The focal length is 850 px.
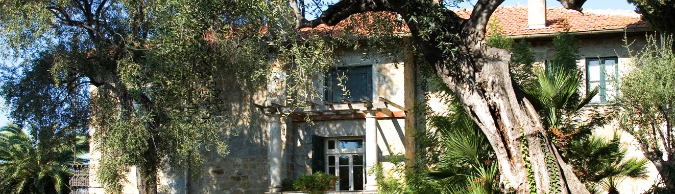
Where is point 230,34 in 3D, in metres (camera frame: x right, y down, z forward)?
(-1.57, -0.92, 12.50)

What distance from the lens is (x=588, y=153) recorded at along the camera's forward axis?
13485 mm

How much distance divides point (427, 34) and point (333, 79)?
1021cm

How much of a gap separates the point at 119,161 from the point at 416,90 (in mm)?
7687

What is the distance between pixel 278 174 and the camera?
68.8 ft

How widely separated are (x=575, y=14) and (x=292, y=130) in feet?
25.6

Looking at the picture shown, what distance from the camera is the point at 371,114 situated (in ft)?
66.7

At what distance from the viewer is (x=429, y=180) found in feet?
45.7

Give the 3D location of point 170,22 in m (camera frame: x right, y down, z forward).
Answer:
(-2.11, -0.94, 10.85)

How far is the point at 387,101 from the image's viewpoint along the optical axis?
19.5 m

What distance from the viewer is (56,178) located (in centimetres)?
3090

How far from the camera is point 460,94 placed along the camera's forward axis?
11810 millimetres

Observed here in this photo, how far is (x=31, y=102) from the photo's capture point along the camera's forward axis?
1836 centimetres

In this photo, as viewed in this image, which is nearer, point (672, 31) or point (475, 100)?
point (475, 100)

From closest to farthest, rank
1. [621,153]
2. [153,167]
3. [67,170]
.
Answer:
[621,153] < [153,167] < [67,170]

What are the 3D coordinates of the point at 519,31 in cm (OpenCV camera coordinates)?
(432, -156, 2018)

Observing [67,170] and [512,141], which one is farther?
[67,170]

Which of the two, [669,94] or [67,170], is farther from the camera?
[67,170]

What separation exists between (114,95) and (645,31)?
11.7 metres

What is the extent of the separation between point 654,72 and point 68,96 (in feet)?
40.8

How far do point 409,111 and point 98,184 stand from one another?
828cm

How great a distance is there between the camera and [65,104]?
1905cm

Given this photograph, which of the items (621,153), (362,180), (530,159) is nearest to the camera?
(530,159)
